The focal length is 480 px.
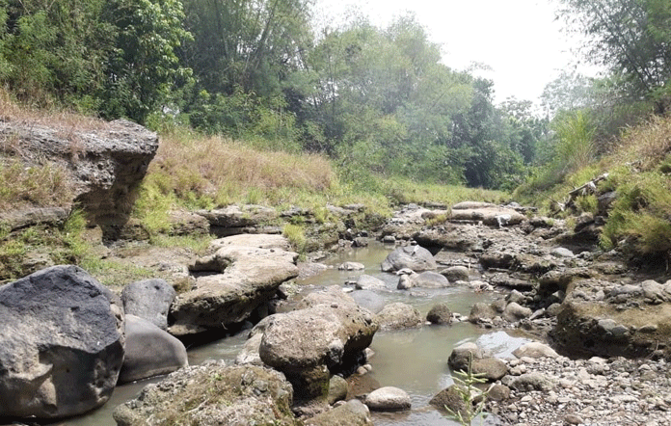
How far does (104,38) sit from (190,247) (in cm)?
768

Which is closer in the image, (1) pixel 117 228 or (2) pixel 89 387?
(2) pixel 89 387

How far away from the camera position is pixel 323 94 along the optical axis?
1035 inches

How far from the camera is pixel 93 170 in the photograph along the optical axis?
7164mm

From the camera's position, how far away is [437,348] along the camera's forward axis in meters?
5.29

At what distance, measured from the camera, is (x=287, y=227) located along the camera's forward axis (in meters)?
10.1

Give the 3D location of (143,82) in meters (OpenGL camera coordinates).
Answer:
(-5.23, 3.55, -12.92)

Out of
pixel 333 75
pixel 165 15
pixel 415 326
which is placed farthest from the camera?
pixel 333 75

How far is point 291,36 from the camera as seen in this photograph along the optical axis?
2344 cm

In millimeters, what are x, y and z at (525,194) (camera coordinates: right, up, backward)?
(7531, 744, -18812)

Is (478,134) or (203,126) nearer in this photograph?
(203,126)

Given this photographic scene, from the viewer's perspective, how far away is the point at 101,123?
843 centimetres

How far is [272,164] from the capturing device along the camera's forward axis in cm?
1369

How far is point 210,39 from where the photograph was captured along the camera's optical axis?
2133 centimetres

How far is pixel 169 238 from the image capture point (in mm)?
8422

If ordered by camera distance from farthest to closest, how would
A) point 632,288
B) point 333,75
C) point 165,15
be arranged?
point 333,75
point 165,15
point 632,288

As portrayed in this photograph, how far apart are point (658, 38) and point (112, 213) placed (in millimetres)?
14725

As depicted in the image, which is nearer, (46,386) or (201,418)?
(201,418)

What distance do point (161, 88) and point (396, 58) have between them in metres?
18.9

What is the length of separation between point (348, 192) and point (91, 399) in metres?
13.2

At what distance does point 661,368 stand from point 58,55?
12.5m

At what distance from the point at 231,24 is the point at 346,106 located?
7514 mm

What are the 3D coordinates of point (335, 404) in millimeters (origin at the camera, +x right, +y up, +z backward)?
(4, -1558, -3871)
